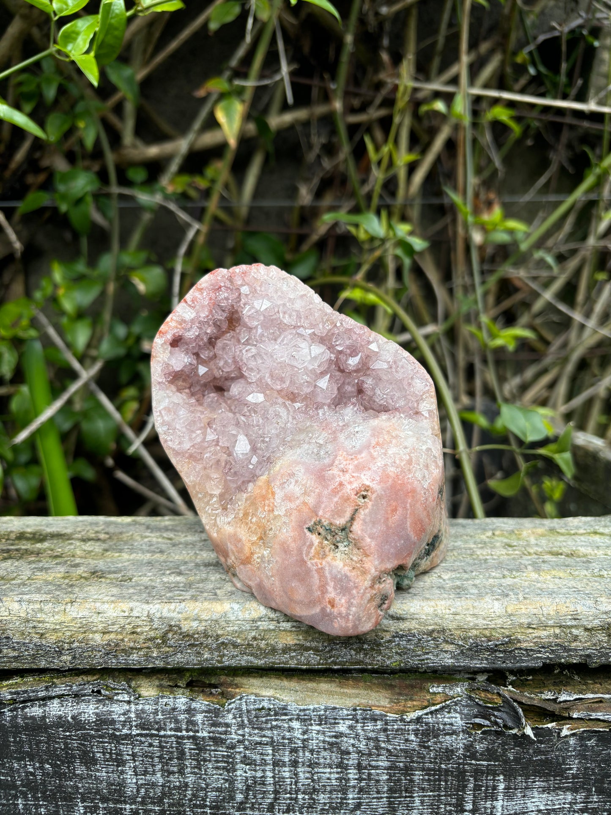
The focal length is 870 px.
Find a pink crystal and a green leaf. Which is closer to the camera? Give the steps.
Pink crystal: pixel (301, 447), depth ≈ 27.2 cm
Green leaf: pixel (47, 433), depth ≈ 39.0 cm
Comparison: 27.2 < 39.0
Closer: pink crystal
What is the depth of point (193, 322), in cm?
28.0
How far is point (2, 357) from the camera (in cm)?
39.5
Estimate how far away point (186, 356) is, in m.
0.280
